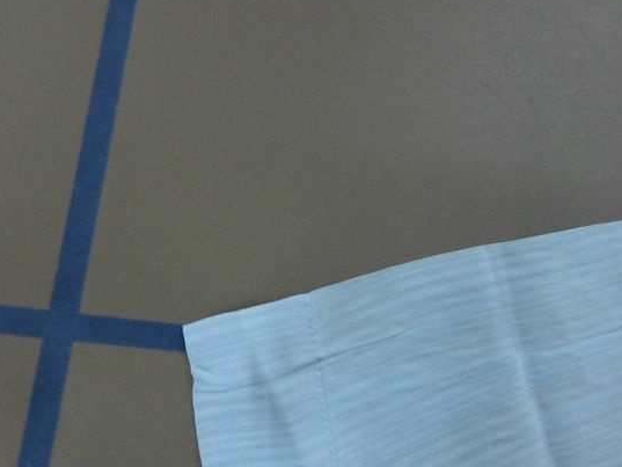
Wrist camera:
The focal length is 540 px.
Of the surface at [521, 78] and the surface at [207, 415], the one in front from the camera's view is the surface at [207, 415].
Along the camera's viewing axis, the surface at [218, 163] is 8.5 inches out.
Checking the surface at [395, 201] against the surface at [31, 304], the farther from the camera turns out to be the surface at [395, 201].
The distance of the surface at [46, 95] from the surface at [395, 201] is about 5.6 inches.
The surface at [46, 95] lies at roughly 8.1 inches from the camera.
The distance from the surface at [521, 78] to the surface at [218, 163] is 5.8 inches.
